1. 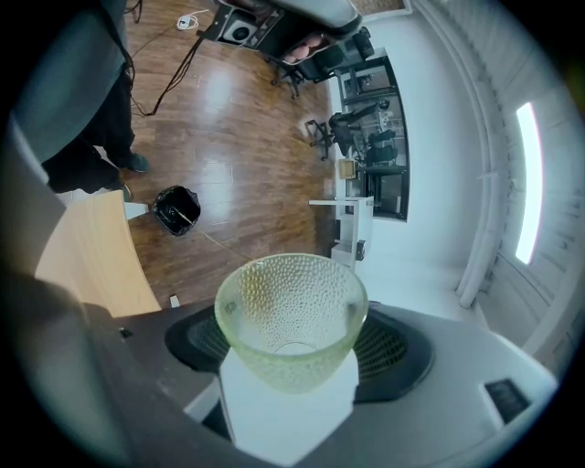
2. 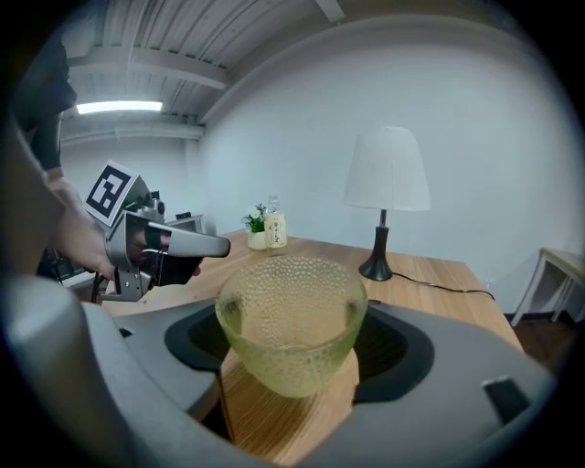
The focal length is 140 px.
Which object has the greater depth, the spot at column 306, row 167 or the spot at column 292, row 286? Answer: the spot at column 306, row 167
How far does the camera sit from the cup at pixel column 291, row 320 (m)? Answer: approximately 0.12 m
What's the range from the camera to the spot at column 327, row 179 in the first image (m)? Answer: approximately 2.34 m
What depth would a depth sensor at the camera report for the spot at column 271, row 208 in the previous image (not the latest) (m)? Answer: approximately 1.48 m
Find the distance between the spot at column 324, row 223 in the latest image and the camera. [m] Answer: approximately 1.20 m
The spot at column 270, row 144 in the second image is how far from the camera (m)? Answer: approximately 1.30 m
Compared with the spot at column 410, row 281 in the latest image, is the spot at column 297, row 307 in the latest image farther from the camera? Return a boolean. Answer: false
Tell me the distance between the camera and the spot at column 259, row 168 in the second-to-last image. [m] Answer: approximately 1.30 m
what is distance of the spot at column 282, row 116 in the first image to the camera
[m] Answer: approximately 1.43 m
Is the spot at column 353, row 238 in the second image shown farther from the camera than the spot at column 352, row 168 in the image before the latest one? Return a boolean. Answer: false
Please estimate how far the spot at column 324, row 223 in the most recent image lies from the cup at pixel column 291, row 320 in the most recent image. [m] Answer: approximately 1.13 m
